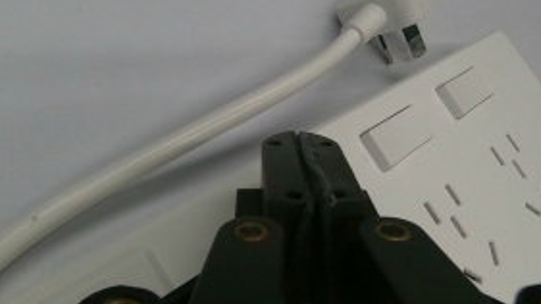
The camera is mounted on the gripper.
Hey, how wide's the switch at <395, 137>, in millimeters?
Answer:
~13 millimeters
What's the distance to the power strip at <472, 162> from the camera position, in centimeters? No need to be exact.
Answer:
~15 centimeters
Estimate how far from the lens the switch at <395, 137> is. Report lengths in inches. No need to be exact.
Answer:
~5 inches
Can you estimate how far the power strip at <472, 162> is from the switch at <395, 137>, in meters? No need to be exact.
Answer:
~0.03 meters
